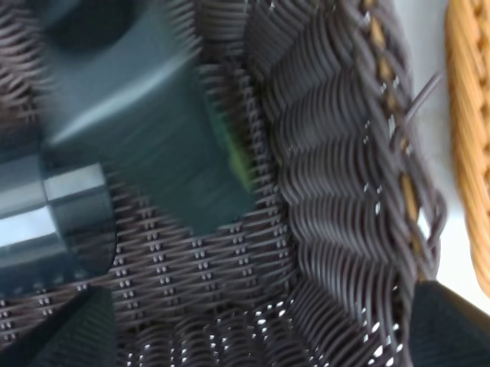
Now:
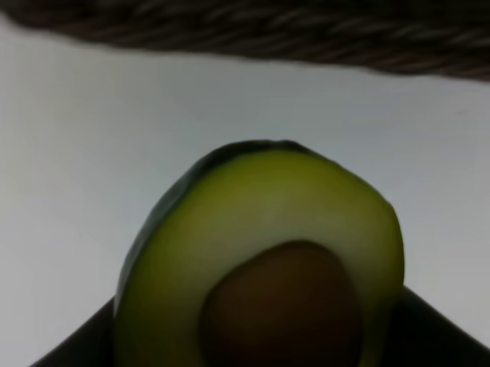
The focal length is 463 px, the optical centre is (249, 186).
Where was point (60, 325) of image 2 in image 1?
out of view
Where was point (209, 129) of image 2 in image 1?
out of view
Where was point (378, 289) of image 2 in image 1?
moved
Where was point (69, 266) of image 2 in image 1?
out of view
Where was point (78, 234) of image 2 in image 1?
out of view
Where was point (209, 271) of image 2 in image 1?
out of view
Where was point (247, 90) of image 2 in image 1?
out of view
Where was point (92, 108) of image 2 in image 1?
out of view
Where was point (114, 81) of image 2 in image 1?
out of view
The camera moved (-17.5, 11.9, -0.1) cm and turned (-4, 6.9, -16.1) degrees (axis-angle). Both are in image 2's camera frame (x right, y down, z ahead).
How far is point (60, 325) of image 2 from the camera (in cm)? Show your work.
Match in image 1: out of view, so can't triangulate
Depth: about 25.4 cm
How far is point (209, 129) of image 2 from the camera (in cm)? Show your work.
Match in image 1: out of view, so can't triangulate
Depth: about 24.2 cm
